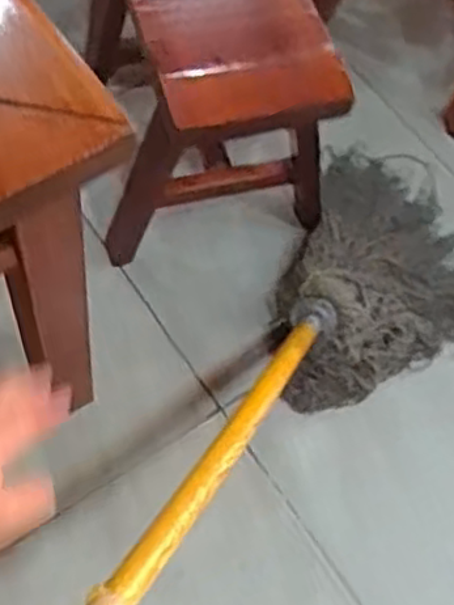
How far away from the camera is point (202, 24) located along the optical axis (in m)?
1.076

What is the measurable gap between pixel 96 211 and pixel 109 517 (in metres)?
0.475

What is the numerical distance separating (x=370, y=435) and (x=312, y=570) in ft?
0.859

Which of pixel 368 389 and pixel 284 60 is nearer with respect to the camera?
pixel 284 60

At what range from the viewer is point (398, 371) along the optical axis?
1.416 m

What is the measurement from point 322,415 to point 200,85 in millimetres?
606

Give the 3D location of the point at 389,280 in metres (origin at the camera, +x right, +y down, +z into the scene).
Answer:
(0.259, -0.036, 1.399)

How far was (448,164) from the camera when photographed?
5.187 ft

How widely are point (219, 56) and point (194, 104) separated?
71 millimetres

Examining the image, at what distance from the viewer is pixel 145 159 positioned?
1.242 metres

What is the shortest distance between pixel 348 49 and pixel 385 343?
0.614 meters

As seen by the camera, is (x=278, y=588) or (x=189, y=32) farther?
(x=278, y=588)

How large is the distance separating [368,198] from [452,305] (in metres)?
0.234

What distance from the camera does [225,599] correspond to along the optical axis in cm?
125.5

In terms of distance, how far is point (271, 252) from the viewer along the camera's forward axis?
1.423 meters

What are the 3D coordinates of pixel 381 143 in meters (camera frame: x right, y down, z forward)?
(0.285, -0.298, 1.604)

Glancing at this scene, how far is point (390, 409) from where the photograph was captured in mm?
1427

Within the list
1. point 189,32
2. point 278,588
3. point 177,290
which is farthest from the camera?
point 177,290

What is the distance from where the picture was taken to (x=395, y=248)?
1.448 metres

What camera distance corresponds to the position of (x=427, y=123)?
1603 mm

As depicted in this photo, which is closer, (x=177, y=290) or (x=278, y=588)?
(x=278, y=588)

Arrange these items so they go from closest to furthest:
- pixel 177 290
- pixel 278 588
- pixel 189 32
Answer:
pixel 189 32
pixel 278 588
pixel 177 290

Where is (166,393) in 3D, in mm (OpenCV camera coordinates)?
(-99, 147, 1369)
